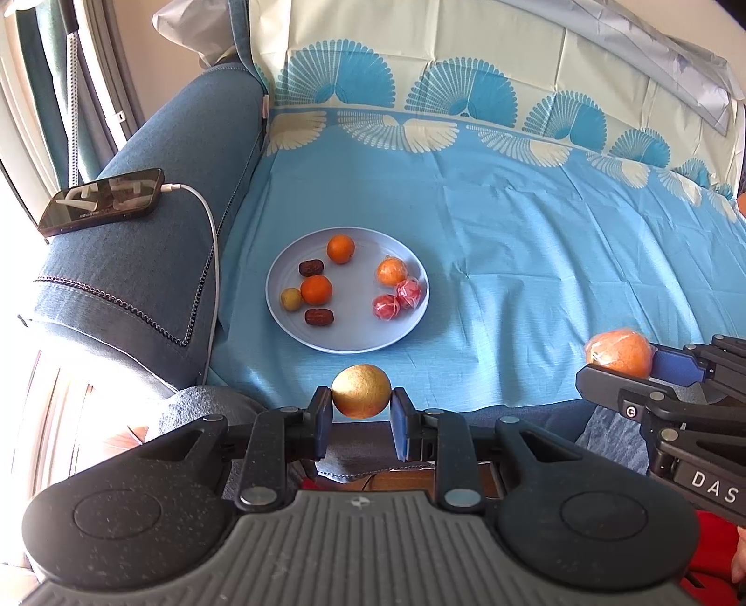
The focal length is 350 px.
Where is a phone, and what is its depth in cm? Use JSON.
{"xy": [122, 196], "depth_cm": 30.0}
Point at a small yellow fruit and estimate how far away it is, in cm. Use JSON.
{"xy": [361, 390], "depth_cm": 14.7}
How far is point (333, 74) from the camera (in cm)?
62.5
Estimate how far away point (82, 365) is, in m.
0.277
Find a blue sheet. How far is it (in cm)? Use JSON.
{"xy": [537, 259], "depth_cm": 49.6}
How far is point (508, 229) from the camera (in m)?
0.533
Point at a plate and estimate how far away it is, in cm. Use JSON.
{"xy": [355, 331], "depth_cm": 40.6}
